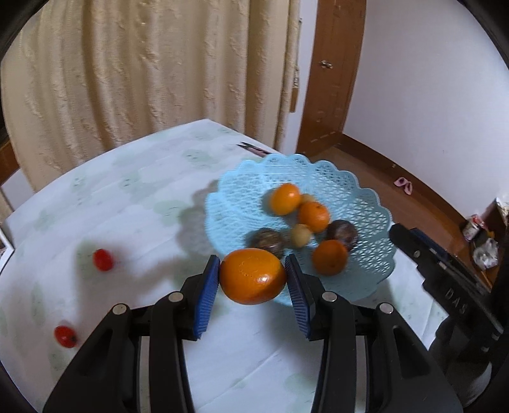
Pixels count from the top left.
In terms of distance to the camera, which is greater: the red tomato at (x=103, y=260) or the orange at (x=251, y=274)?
the red tomato
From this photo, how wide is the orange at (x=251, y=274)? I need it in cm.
3.9 cm
